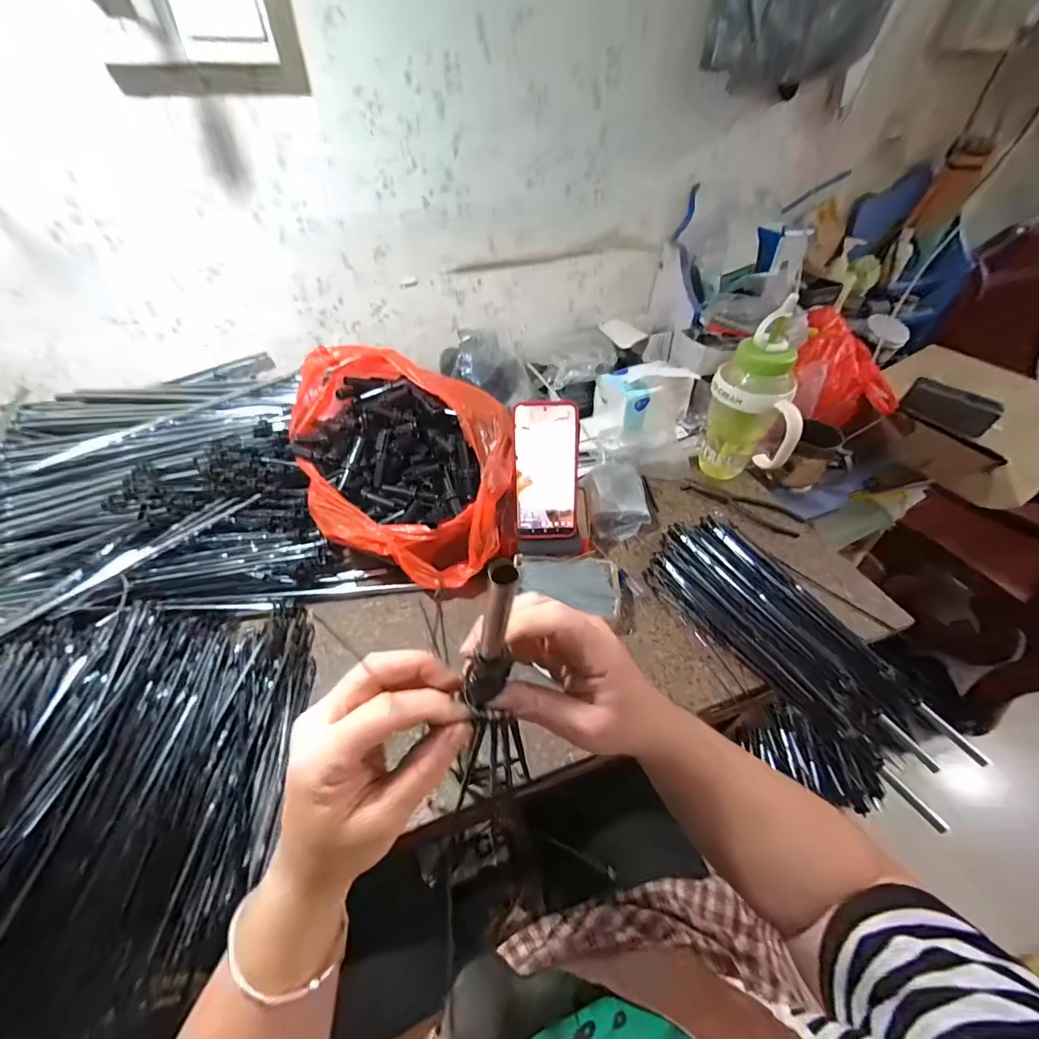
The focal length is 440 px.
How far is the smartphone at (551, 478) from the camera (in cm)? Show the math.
Edge pixels: (546, 401), (546, 538)
Actual size across the view ≈ 16.5 cm
Apparent size = 538 - 401 = 137 px
Depth = focal length · actual size / apparent size = 440 · 16.5 / 137 = 53.0 cm
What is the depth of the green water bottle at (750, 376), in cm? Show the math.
Edge pixels: (792, 293), (762, 468)
Actual size across the view ≈ 25.3 cm
Apparent size = √((792 - 762)² + (468 - 293)²) = 178 px
Depth = focal length · actual size / apparent size = 440 · 25.3 / 178 = 62.5 cm
